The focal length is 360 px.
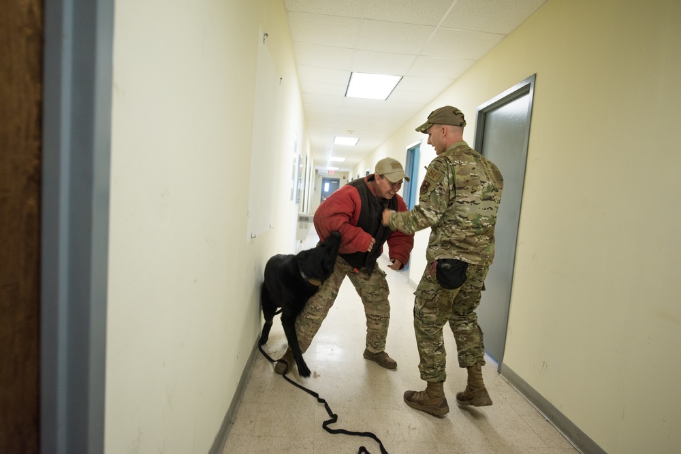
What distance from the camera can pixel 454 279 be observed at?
1.80 m

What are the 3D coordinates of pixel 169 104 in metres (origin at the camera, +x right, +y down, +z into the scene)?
(-0.39, -0.28, 0.81)

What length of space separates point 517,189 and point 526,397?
1397 millimetres

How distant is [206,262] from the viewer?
1.20 m

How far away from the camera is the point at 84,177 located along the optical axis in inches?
21.4

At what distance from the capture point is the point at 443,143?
2.00 m

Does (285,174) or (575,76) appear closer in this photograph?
(575,76)

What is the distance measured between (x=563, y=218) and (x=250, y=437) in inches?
79.2

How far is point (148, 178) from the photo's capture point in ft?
2.44

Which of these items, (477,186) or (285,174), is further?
(285,174)

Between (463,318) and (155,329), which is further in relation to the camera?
(463,318)

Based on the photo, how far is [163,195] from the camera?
0.82 m

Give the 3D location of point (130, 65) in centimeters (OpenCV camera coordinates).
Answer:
(-38, -29, 64)

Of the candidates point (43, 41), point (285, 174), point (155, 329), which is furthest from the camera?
point (285, 174)

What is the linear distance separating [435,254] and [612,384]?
964 mm

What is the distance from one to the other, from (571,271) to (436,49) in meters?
2.28

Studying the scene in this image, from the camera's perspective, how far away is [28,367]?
543mm

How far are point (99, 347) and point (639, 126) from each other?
2110mm

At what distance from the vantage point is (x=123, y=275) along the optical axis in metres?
0.68

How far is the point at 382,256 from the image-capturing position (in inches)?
307

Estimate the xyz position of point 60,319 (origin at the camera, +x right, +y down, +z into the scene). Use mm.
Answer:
(-435, 144, 556)

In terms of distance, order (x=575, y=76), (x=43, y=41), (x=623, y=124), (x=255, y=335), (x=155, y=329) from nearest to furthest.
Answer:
(x=43, y=41)
(x=155, y=329)
(x=623, y=124)
(x=575, y=76)
(x=255, y=335)

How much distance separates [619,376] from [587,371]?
0.19m
